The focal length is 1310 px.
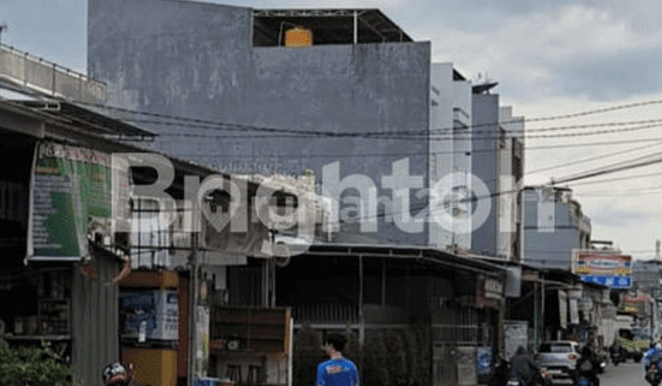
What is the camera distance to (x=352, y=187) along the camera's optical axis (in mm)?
51785

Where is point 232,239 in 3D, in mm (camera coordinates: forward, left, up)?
(24917, 1870, -888)

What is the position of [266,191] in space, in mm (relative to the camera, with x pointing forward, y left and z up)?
(25846, 1270, 28)

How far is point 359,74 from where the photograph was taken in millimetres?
51450

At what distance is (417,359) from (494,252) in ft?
104

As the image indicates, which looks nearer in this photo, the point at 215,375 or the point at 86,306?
the point at 86,306

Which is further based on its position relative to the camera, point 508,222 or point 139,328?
point 508,222

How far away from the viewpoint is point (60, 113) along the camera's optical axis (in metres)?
22.0

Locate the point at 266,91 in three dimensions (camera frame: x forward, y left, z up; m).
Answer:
(51.29, 2.52, 3.98)

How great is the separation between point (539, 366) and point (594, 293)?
37055 mm

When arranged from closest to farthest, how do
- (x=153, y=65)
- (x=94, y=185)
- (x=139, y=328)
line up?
(x=94, y=185), (x=139, y=328), (x=153, y=65)

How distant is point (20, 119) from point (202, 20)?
35.7 meters

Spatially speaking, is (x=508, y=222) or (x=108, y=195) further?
(x=508, y=222)

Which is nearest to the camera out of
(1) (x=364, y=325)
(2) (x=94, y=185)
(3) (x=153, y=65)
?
(2) (x=94, y=185)

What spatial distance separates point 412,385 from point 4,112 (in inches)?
780

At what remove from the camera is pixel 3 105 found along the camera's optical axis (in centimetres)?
1538

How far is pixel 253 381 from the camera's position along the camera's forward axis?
26905 millimetres

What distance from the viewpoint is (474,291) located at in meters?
42.5

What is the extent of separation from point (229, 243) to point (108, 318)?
15.7 ft

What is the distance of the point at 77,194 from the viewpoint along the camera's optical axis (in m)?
17.4

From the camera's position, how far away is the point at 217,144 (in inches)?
2029

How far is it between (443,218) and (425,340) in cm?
2098

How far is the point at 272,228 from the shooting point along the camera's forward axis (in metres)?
27.5
